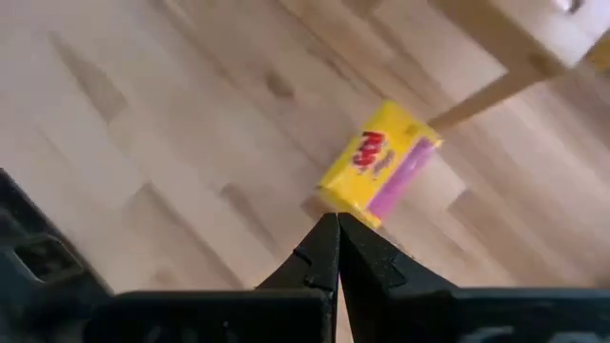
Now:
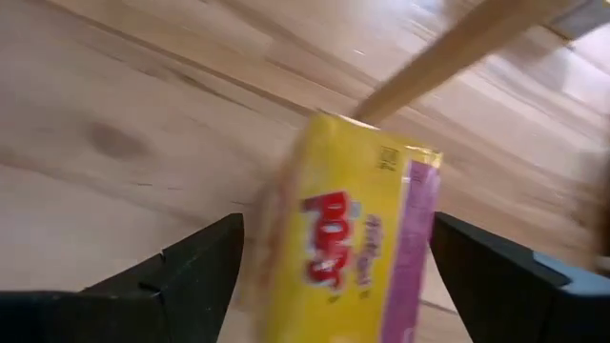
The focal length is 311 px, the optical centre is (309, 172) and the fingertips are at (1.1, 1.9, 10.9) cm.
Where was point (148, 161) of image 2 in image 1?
[290, 104]
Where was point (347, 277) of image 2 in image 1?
[369, 168]
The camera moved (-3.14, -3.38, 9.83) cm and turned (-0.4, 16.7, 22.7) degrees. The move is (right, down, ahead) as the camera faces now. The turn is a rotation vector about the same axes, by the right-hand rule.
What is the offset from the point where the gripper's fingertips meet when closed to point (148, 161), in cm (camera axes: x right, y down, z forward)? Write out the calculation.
In image 1: (290, 104)
Lens distortion: small
Corrected for the turn = (290, 104) rotated by (0.4, -16.7, -22.7) degrees = (169, 129)
Disparity in y = 129 − 161 = -32 px
Pixels from centre = 129 − 172 = -43 px
Depth = (focal length × move down − pixels from centre × move ahead) ÷ disparity = (311 × (-3.38) − (-43) × 9.83) ÷ (-32) = (-1051.18 − (-422.69)) ÷ (-32) = -628.49 ÷ (-32) = 19.6 cm
Right of the camera = (x − centre x) × depth ÷ focal length = (148 − 309) × 19.6 ÷ 311 = -10.1 cm
Down from the camera = (y − centre y) × depth ÷ focal length = (161 − 172) × 19.6 ÷ 311 = -0.7 cm
Offset = (right, down, depth) − fingertips = (-10.1, -0.7, 19.6) − (1.1, 1.9, 10.9) = (-11.2, -2.6, 8.7) cm
Between the fingers? no
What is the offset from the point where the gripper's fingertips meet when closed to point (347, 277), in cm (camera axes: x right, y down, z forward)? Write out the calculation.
In image 1: (369, 168)
Lens distortion: small
Corrected for the turn = (369, 168) rotated by (0.4, -16.7, -22.7) degrees = (273, 161)
Disparity in y = 161 − 277 = -116 px
Pixels from centre = 161 − 172 = -11 px
Depth = (focal length × move down − pixels from centre × move ahead) ÷ disparity = (311 × (-3.38) − (-11) × 9.83) ÷ (-116) = (-1051.18 − (-108.13)) ÷ (-116) = -943.05 ÷ (-116) = 8.1 cm
Right of the camera = (x − centre x) × depth ÷ focal length = (347 − 309) × 8.1 ÷ 311 = 1.0 cm
Down from the camera = (y − centre y) × depth ÷ focal length = (277 − 172) × 8.1 ÷ 311 = 2.7 cm
Offset = (right, down, depth) − fingertips = (1.0, 2.7, 8.1) − (1.1, 1.9, 10.9) = (-0.1, 0.8, -2.8) cm
Between the fingers? maybe
